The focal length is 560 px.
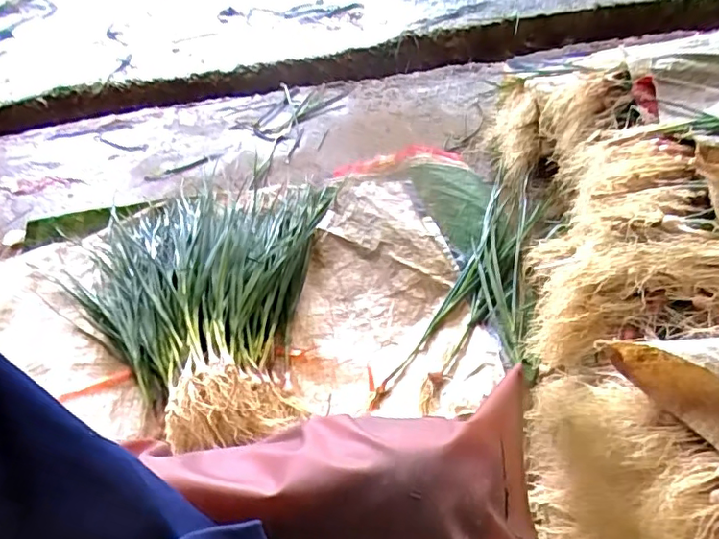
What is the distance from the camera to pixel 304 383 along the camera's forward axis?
870 millimetres

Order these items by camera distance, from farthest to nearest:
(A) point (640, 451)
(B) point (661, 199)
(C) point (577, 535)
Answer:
(B) point (661, 199), (C) point (577, 535), (A) point (640, 451)

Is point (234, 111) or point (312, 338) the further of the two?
point (234, 111)

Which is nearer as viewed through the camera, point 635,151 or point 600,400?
point 600,400

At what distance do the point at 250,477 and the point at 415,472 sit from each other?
0.102 metres

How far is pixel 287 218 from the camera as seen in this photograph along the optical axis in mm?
1060

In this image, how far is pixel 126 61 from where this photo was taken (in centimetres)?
155.2

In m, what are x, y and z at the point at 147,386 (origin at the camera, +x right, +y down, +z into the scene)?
(-0.318, 0.176, 0.835)

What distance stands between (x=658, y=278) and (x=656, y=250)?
3.1 centimetres

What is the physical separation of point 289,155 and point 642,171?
2.548 ft

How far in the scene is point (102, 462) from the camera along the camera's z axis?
281 mm

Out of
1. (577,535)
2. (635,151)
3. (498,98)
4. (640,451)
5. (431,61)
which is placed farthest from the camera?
(431,61)

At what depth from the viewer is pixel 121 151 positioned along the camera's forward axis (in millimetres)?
1306

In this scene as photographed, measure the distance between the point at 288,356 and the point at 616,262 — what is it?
514mm

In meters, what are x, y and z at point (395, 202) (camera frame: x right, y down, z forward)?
(0.066, -0.121, 1.009)

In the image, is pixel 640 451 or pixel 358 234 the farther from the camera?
pixel 358 234

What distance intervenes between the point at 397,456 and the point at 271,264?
66.2cm

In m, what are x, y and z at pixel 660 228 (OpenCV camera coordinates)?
(0.338, -0.046, 0.625)

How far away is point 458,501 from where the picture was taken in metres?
0.317

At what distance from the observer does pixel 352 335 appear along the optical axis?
0.914 meters

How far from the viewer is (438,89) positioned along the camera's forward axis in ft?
4.888

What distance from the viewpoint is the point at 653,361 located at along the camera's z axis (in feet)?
1.738

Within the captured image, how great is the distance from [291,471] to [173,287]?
23.13 inches
